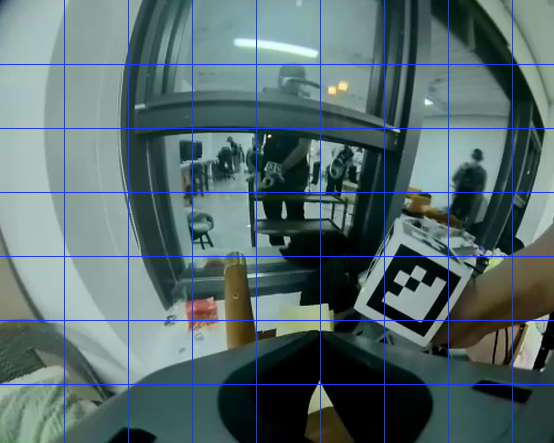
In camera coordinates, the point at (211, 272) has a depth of 80.4cm.
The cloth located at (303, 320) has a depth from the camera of 19.7cm.
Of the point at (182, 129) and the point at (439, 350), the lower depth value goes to the point at (439, 350).
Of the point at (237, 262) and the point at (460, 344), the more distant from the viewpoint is the point at (237, 262).
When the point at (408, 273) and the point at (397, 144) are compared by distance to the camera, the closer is the point at (408, 273).
